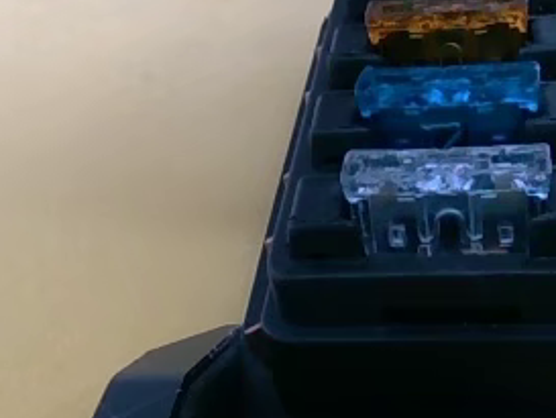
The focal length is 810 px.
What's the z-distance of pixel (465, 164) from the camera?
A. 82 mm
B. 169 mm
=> A
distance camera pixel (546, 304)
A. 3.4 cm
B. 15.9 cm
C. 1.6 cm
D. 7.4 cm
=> D
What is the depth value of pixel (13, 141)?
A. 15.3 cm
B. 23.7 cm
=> A
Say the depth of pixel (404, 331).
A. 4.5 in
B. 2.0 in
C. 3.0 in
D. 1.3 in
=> C
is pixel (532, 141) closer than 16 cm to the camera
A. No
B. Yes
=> B
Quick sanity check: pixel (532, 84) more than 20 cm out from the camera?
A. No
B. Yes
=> A
